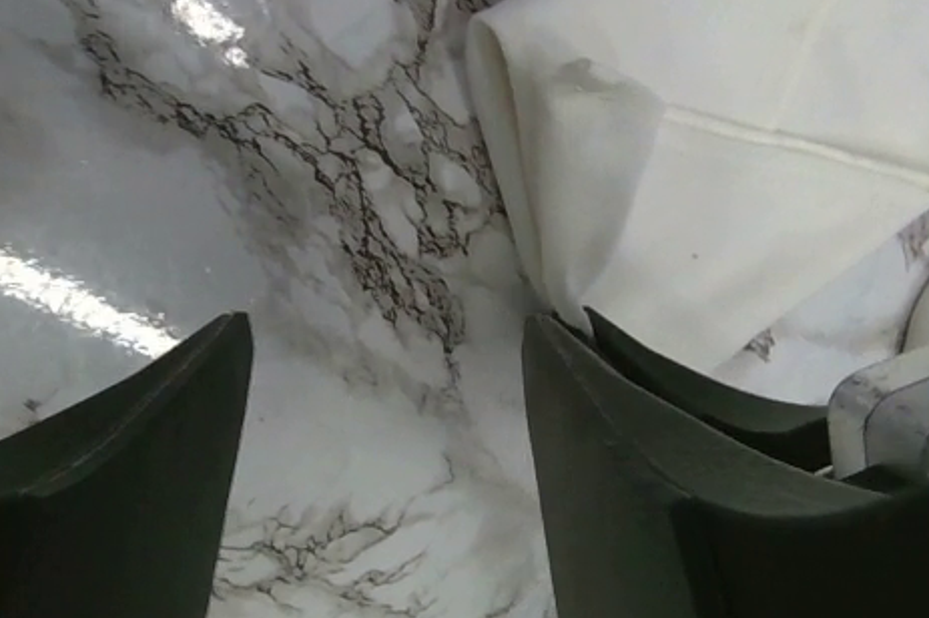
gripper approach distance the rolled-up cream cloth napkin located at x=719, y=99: 14.5 cm
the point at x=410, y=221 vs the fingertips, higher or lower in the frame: higher
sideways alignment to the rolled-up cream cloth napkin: right by 11.9 cm
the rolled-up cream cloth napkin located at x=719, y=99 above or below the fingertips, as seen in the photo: above
